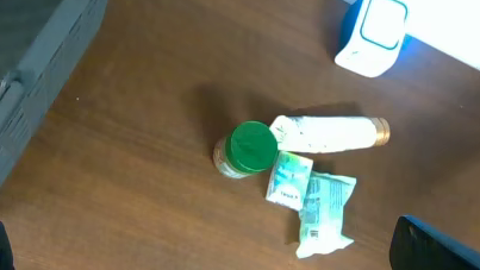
Input: If image x increased to the left instead, would the x of the white barcode scanner at (373, 31) minus the x of the jar at (245, 150) be positive or negative?
Output: negative
Input: If a divider were set up midway between the white barcode scanner at (373, 31) and the jar at (245, 150), which compartment would the jar at (245, 150) end up in, from the camera's view: left or right?
Output: left
Input: Which one would be too big for the other's tight-fitting case, the white barcode scanner at (373, 31) or the teal packet at (291, 173)?
Output: the white barcode scanner
Input: If pixel rows were numbered from the bottom of the photo upward, which of the teal packet at (291, 173) or the white barcode scanner at (373, 31) would sit on a higher-numbered row?
Output: the white barcode scanner
